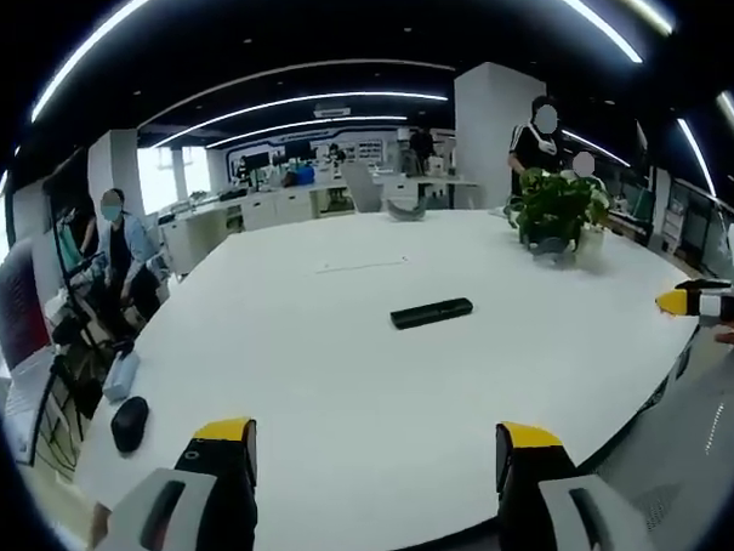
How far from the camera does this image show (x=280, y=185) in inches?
123.86

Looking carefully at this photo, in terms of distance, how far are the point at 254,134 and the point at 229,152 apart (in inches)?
27.74

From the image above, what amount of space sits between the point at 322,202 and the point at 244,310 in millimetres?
2519

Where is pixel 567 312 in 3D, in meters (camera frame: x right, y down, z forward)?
(0.409, 0.067, 0.404)

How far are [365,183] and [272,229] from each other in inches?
34.55

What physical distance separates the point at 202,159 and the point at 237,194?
2.783 metres

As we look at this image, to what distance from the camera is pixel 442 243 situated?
774mm

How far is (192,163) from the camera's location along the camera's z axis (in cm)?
406.7

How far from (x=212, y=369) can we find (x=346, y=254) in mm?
484

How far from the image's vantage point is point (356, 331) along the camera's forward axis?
0.413m

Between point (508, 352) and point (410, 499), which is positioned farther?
point (508, 352)

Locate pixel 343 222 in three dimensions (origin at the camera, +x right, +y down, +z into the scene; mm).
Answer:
(-99, -226, 1079)

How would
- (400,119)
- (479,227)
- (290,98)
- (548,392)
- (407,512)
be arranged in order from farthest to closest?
(400,119), (290,98), (479,227), (548,392), (407,512)

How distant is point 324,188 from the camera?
101.74 inches

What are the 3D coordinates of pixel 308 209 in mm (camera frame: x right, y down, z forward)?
(-610, -696, 2585)

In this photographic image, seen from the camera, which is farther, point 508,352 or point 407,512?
point 508,352

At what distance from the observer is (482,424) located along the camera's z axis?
23.5 centimetres

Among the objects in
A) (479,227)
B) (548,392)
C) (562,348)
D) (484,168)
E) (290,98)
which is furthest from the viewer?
(290,98)

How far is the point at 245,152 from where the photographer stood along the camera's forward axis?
4.769 metres

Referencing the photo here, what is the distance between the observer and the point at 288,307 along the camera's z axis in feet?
1.620

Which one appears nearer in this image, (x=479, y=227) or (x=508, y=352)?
(x=508, y=352)

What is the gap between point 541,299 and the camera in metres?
0.455

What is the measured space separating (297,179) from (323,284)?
2.943 m
